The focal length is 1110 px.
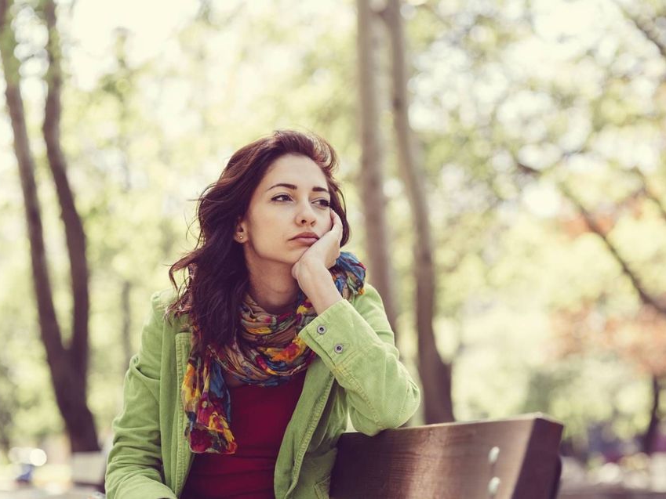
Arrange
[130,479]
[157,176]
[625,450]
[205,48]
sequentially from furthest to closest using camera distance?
[625,450] > [157,176] > [205,48] > [130,479]

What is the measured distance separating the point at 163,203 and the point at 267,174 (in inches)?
756

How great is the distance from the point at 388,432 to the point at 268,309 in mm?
589

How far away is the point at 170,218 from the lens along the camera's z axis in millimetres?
22847

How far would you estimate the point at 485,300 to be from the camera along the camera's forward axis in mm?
34675

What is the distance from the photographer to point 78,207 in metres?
16.0

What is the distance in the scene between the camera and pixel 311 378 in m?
3.05

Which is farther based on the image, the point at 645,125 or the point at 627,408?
the point at 627,408

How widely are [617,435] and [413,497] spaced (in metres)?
59.4

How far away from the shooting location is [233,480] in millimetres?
3147

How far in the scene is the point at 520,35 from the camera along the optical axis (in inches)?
662

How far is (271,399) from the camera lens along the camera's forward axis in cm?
319

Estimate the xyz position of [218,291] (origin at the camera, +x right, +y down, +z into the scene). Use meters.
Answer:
(-0.33, 0.12, 3.18)

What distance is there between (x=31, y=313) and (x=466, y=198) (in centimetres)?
1975

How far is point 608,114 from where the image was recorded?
17454 millimetres

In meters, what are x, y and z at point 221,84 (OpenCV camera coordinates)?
(-1.79, -2.65, 17.90)

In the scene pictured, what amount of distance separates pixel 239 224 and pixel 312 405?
24.3 inches

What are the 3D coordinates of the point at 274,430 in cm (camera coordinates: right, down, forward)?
(-17, 51, 315)

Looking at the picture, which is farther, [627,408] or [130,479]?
[627,408]

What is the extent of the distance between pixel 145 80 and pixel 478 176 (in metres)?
5.70

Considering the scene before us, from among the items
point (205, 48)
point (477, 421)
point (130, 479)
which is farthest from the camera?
point (205, 48)

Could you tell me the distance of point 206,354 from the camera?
3.14 m

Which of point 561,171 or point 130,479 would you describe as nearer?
point 130,479
